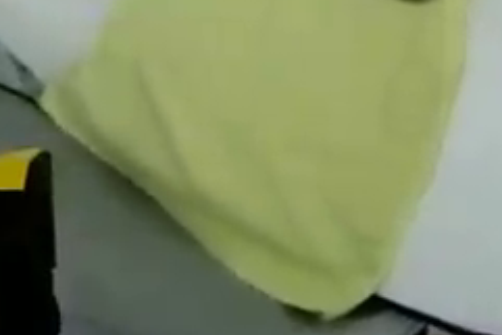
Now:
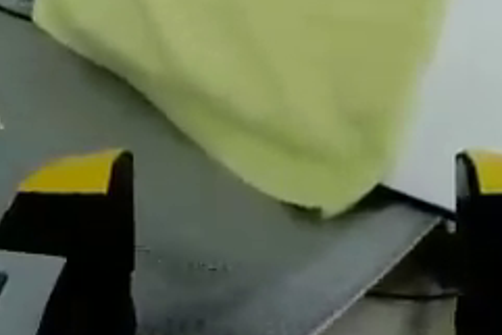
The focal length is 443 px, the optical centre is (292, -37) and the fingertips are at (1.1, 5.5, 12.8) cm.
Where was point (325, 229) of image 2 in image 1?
[322, 333]
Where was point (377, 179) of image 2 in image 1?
[372, 290]
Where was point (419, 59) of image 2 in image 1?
[415, 190]
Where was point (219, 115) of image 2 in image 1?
[229, 226]
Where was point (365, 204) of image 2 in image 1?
[360, 311]
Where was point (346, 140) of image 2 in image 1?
[344, 255]
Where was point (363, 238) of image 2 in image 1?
out of view
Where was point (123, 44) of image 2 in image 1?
[137, 151]
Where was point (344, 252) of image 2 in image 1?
out of view
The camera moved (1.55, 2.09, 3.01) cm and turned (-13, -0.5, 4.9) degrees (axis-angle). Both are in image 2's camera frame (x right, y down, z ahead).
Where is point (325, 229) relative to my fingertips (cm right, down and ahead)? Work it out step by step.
Match in image 1: (322, 333)
Lens distortion: too large to triangulate
Estimated depth ≈ 16.4 cm
Right of the camera ≈ 1.4 cm
Down from the camera ≈ 11.4 cm
Offset = (right, down, depth) − fingertips = (1.4, 11.4, 16.4) − (1.1, 5.5, 12.8) = (0.3, 5.9, 3.6) cm
Between the fingers? no
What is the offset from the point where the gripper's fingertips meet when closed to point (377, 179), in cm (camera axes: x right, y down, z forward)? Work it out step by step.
Match in image 1: (372, 290)
Lens distortion: too large to triangulate
Estimated depth ≈ 16.9 cm
Right of the camera ≈ 3.6 cm
Down from the camera ≈ 9.2 cm
Offset = (right, down, depth) − fingertips = (3.6, 9.2, 16.9) − (1.1, 5.5, 12.8) = (2.5, 3.7, 4.1) cm
Between the fingers? no
